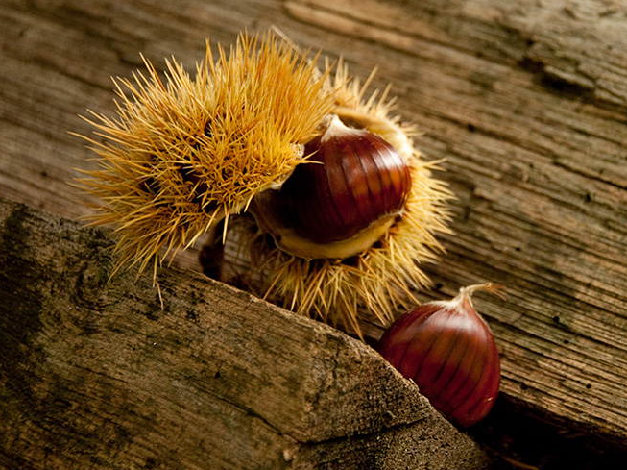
[INFO] range to the spiny husk @ (379,260) (centimetres): 21.8
[INFO] distance camera to the glossy chestnut skin @ (447,356) (centimetres): 20.9
[INFO] estimated depth of point (235,398) (centimetres): 19.2
